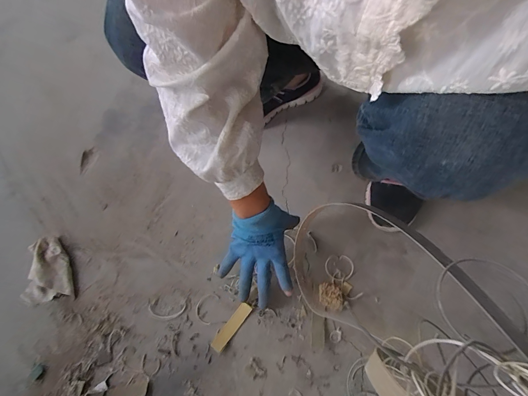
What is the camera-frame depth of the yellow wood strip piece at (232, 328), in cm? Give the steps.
Opposite edges: (248, 304), (214, 350)
Real span parallel to the image plane ≈ 10.0 cm
Span in the image = √((248 - 214)² + (350 - 304)²) = 57 px
Focal length ≈ 300 px
Depth = focal length · real span / span in the image = 300 · 10.0 / 57 = 52.6 cm
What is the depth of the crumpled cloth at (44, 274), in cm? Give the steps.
Opposite edges: (46, 236), (46, 302)
Real span parallel to the image plane ≈ 12.7 cm
Span in the image = 302 - 236 = 66 px
Depth = focal length · real span / span in the image = 300 · 12.7 / 66 = 57.7 cm
